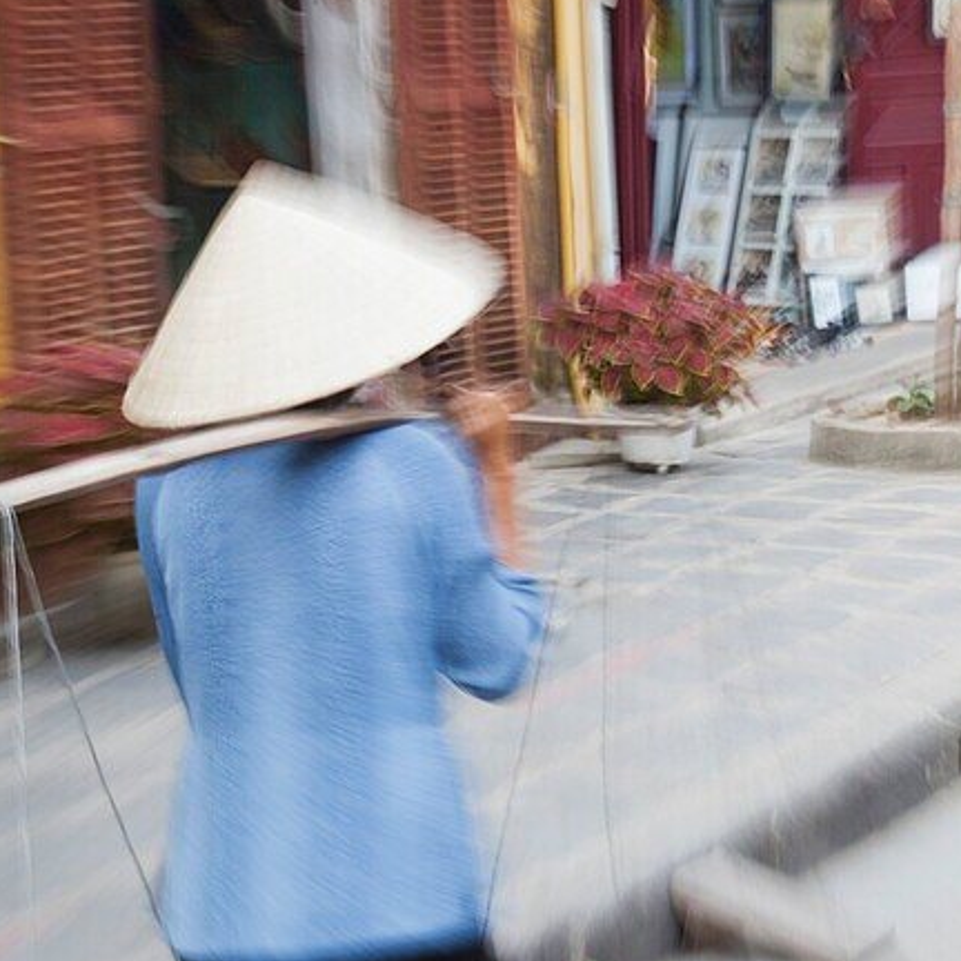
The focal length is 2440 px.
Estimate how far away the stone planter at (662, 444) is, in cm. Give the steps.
Opposite edges: (615, 441), (698, 441)
Physical size ≈ 30.9 cm
Size in pixels = 698 - 615 = 83 px
Depth = focal length * physical size / size in pixels = 2440 * 30.9 / 83 = 908.4 cm
